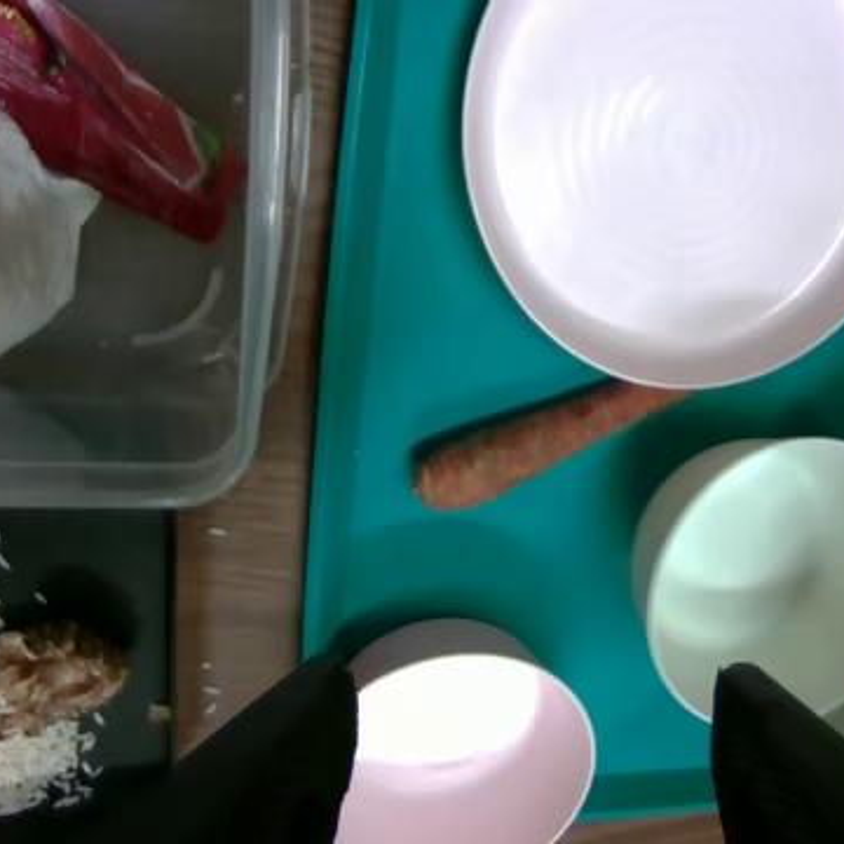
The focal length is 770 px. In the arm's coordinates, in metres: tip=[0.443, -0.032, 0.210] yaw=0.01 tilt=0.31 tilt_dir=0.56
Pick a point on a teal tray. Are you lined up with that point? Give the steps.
Teal tray: at (437, 359)
Going straight down, the gripper lands at: (389, 353)
Offset right in the image ≈ 0.018 m
Offset up in the image ≈ -0.003 m
Image right, in the arm's axes = (cos(yaw), sin(yaw)) = (cos(0.01), sin(0.01)) = (1.000, 0.010)
Image up, in the arm's axes = (-sin(yaw), cos(yaw)) = (-0.010, 1.000)
Move = offset right × image right + offset up × image up = 0.018 × (1.000, 0.010) + (-0.003) × (-0.010, 1.000) = (0.018, -0.003) m
Target = tip + move = (0.443, -0.032) + (0.018, -0.003) = (0.461, -0.035) m
Distance to move = √(0.018² + (-0.003)²) = 0.018 m
Lined up (within 0.02 m)? 0.018 < 0.02, so yes
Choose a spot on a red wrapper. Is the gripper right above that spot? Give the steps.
Red wrapper: at (109, 132)
Going straight down, the gripper lands at: (389, 353)
Offset right in the image ≈ -0.081 m
Offset up in the image ≈ 0.076 m
Image right, in the arm's axes = (cos(yaw), sin(yaw)) = (cos(0.01), sin(0.01)) = (1.000, 0.010)
Image up, in the arm's axes = (-sin(yaw), cos(yaw)) = (-0.010, 1.000)
Move = offset right × image right + offset up × image up = -0.081 × (1.000, 0.010) + 0.076 × (-0.010, 1.000) = (-0.082, 0.075) m
Target = tip + move = (0.443, -0.032) + (-0.082, 0.075) = (0.361, 0.043) m
Distance to move = √((-0.082)² + 0.075²) = 0.111 m
Lined up (within 0.02 m)? 0.111 ≥ 0.02, so no
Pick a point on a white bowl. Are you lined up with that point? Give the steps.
White bowl: at (777, 519)
Going straight down, the gripper lands at: (389, 353)
Offset right in the image ≈ 0.155 m
Offset up in the image ≈ -0.072 m
Image right, in the arm's axes = (cos(yaw), sin(yaw)) = (cos(0.01), sin(0.01)) = (1.000, 0.010)
Image up, in the arm's axes = (-sin(yaw), cos(yaw)) = (-0.010, 1.000)
Move = offset right × image right + offset up × image up = 0.155 × (1.000, 0.010) + (-0.072) × (-0.010, 1.000) = (0.156, -0.070) m
Target = tip + move = (0.443, -0.032) + (0.156, -0.070) = (0.599, -0.102) m
Distance to move = √(0.156² + (-0.070)²) = 0.171 m
Lined up (within 0.02 m)? 0.171 ≥ 0.02, so no
